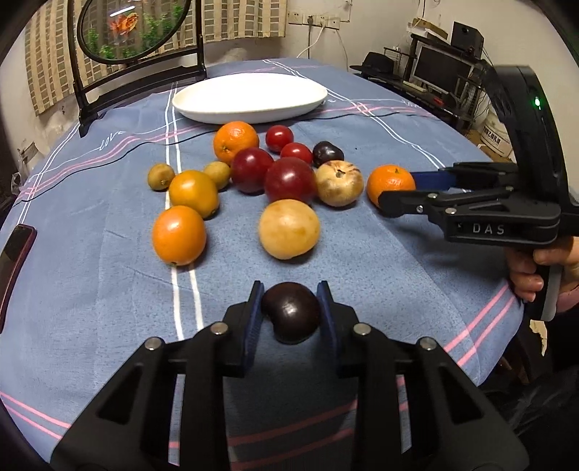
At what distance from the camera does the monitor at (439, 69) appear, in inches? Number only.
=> 35
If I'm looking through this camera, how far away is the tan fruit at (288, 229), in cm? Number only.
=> 13
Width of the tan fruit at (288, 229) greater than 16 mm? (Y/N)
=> Y
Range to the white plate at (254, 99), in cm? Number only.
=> 34
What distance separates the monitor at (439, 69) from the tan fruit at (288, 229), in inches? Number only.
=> 64
